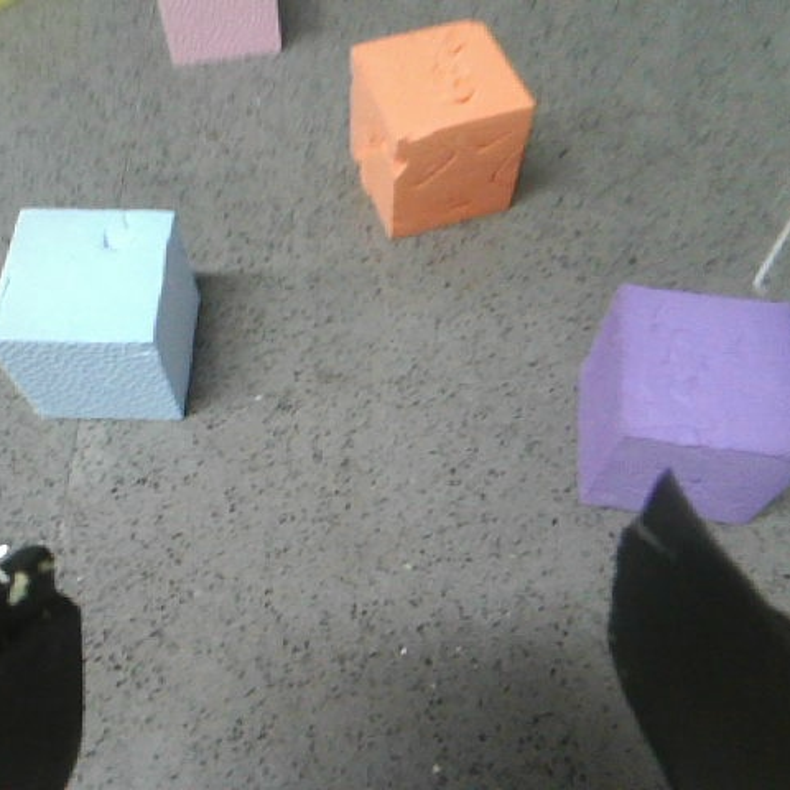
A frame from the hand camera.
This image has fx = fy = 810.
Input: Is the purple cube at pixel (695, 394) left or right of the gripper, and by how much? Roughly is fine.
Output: Right by 0.11 metres.
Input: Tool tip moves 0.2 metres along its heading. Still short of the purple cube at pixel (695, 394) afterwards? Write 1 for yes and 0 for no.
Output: 0
